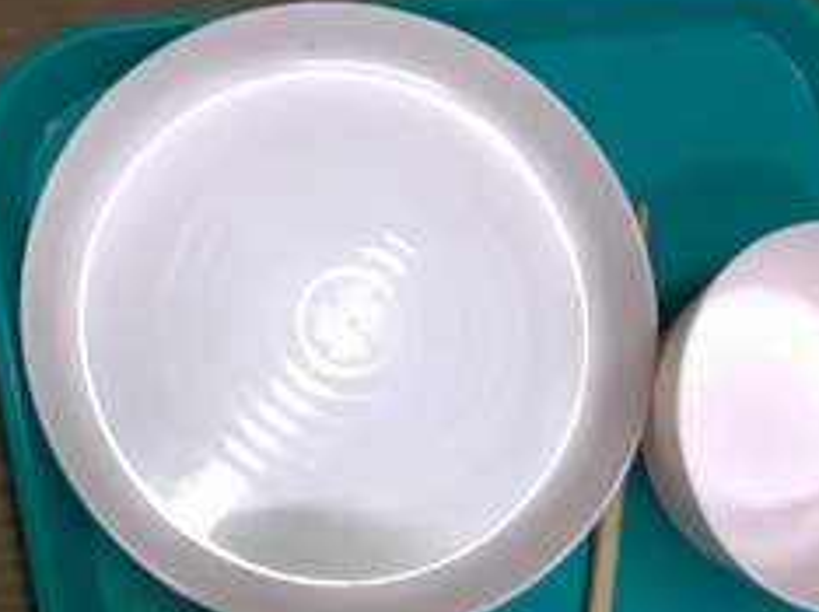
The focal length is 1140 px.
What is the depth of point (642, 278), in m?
0.36
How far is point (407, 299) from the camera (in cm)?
35.2
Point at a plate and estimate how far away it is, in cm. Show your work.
Position in the image: (341, 302)
Edge pixels: (22, 318), (652, 318)
Apparent size = 652 - 22 = 630 px
Real size ≈ 18.5 cm
Distance from the camera = focal length × real size / apparent size = 1140 × 18.5 / 630 = 33.5 cm
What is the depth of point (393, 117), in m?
0.35
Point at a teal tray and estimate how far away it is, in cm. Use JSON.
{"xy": [708, 68], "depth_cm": 39.9}
